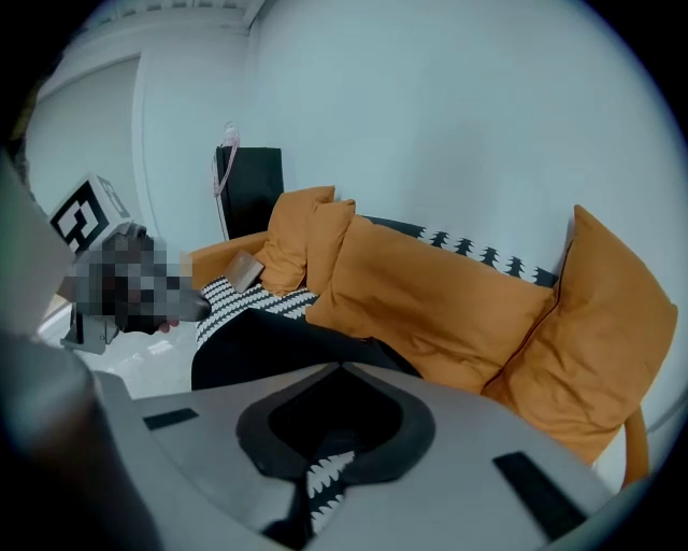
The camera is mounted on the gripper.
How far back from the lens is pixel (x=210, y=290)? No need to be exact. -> 62 cm
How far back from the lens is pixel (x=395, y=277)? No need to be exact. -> 33 cm
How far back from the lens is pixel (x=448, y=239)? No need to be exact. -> 36 cm
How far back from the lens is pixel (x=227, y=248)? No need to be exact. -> 70 cm
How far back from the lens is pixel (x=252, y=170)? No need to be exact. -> 77 cm
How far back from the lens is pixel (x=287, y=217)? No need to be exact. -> 65 cm
